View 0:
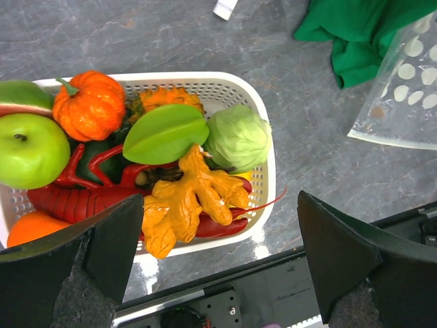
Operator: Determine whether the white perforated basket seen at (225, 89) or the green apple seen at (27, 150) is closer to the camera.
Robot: the green apple
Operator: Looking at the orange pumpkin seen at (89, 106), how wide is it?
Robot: about 7.5 cm
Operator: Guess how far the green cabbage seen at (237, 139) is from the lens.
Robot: about 31.5 cm
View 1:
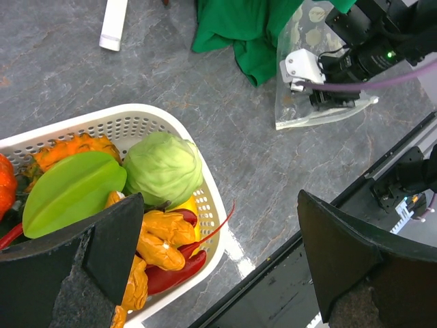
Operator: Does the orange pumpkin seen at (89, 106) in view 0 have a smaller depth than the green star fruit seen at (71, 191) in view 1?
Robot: no
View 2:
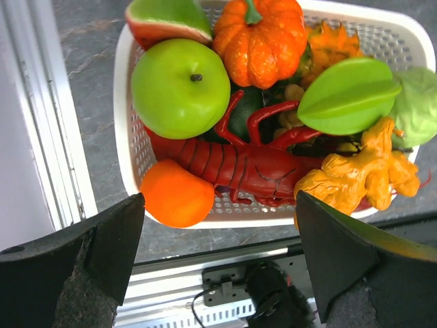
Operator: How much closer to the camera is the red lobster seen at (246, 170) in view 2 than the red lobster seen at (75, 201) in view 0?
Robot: 5.0 cm
